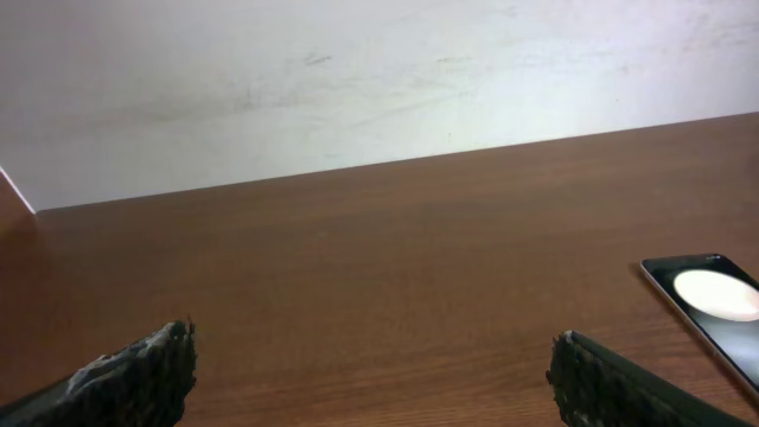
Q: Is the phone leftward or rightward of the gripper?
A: Relative to the end effector, the phone falls on the right.
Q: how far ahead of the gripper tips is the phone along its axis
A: The forward offset of the phone from the gripper's fingertips along the tool axis is 18.0 centimetres.
